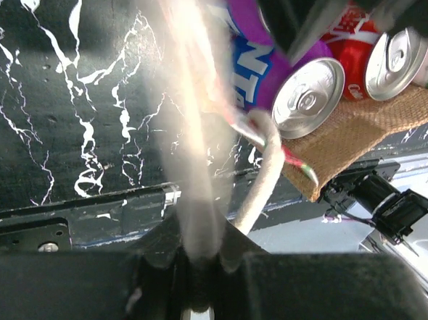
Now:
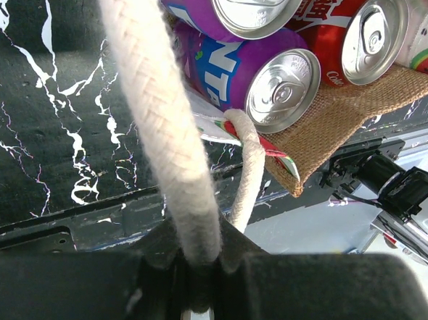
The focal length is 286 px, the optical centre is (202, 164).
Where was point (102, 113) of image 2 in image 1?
[117, 105]
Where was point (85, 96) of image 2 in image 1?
[102, 86]
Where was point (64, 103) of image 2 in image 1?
[81, 90]
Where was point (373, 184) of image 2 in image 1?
[368, 204]
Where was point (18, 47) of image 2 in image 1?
[44, 29]
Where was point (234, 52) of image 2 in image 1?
[266, 55]
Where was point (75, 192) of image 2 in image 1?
[79, 184]
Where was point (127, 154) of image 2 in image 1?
[135, 149]
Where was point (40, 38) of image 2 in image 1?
[67, 23]
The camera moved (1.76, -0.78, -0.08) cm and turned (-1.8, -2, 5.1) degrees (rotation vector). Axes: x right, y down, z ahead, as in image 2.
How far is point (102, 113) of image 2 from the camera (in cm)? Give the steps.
Same point in image 1: (117, 105)
Lens distortion: small
With the camera's turn undone = (117, 105) rotated by (1.8, 2, -5.1) degrees = (122, 104)
Parallax in x = 122 − 102 = 20 px
Pixels from centre = 122 − 202 = -80 px
Depth = (focal length × move right − pixels from centre × move ahead) ÷ parallax = (286 × 1.76 − (-80) × (-0.08)) ÷ 20 = (503.36 − 6.4) ÷ 20 = 496.96 ÷ 20 = 24.8 cm
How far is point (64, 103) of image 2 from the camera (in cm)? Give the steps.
Same point in image 1: (81, 90)
Lens distortion: small
With the camera's turn undone = (81, 90) rotated by (1.8, 2, -5.1) degrees = (85, 92)
Parallax in x = 85 − 64 = 21 px
Pixels from centre = 85 − 202 = -117 px
Depth = (focal length × move right − pixels from centre × move ahead) ÷ parallax = (286 × 1.76 − (-117) × (-0.08)) ÷ 21 = (503.36 − 9.36) ÷ 21 = 494 ÷ 21 = 23.5 cm
